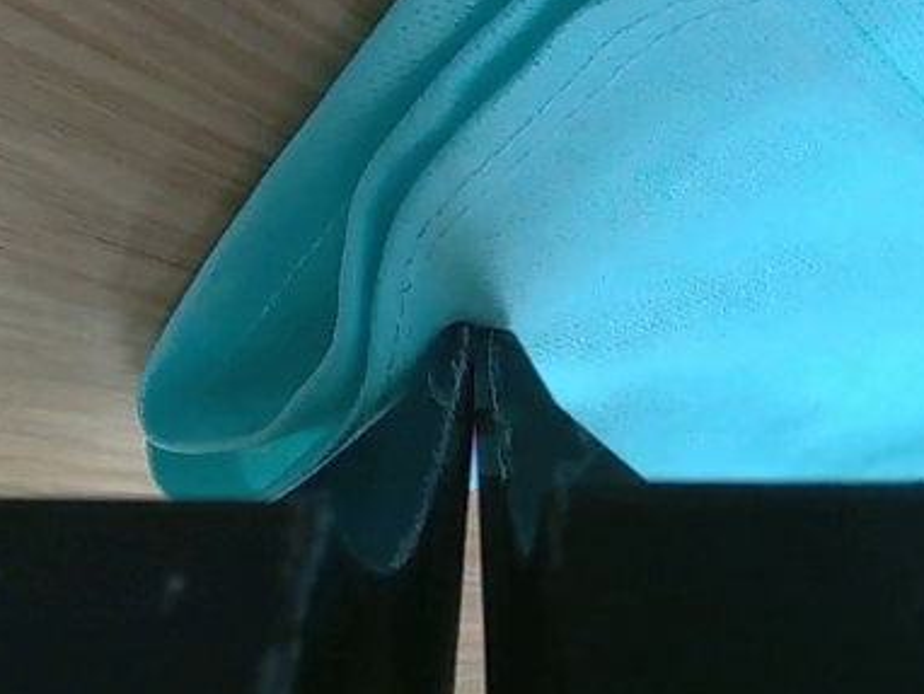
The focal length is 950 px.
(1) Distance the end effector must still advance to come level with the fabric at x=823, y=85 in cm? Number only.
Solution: 1.3
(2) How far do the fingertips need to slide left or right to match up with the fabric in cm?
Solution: 4.7 to the right
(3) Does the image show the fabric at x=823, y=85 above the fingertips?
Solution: yes
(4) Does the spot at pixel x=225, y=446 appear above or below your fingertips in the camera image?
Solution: below
